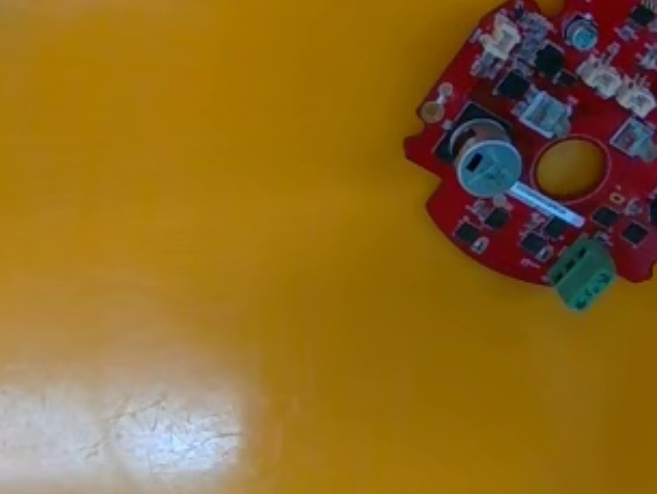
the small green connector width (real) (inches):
0.7
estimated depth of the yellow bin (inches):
9.2
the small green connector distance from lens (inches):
9.4
